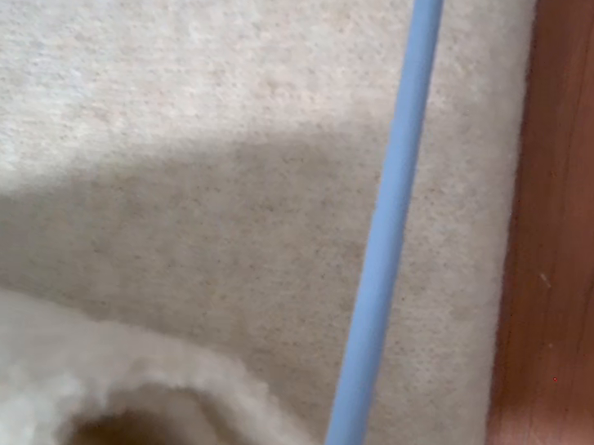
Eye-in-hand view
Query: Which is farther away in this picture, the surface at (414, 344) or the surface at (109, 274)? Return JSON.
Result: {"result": "surface at (109, 274)"}
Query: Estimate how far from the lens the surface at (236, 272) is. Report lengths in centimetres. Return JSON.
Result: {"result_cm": 14.6}
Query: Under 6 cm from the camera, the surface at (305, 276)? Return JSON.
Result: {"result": false}
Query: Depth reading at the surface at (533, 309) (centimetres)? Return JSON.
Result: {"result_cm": 14.9}
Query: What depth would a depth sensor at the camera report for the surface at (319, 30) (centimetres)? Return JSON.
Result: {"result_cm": 13.9}
